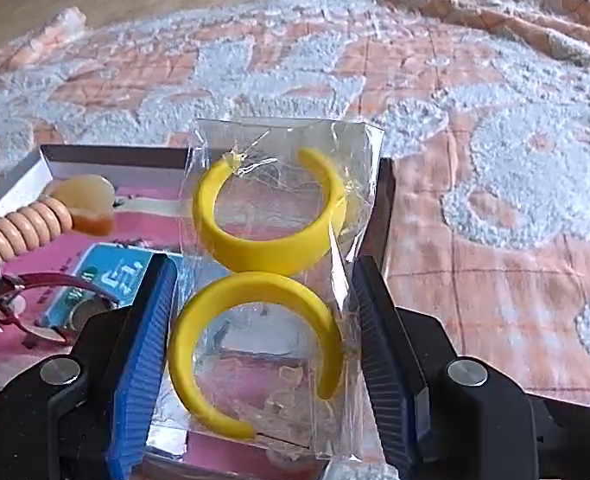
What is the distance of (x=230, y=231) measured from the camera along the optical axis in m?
0.123

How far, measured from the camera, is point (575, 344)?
25.2cm

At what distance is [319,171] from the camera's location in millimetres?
127

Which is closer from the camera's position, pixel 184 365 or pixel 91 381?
pixel 91 381

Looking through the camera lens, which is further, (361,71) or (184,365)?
(361,71)

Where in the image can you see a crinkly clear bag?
(281, 263)

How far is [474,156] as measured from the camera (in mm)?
393

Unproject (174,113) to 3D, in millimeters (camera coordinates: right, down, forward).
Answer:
(-116, -120, 494)

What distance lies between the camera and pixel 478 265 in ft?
1.014

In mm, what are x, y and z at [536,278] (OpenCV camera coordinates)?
(142, 28, 292)

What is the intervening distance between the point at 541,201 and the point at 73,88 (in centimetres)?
52.5

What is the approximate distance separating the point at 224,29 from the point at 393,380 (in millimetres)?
654

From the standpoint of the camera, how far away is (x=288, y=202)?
12.5cm

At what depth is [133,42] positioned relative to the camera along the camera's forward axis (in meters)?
0.692

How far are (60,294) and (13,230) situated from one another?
162mm

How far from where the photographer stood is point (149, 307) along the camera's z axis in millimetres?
103

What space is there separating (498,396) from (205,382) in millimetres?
65

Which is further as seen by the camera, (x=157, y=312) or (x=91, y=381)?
(x=157, y=312)
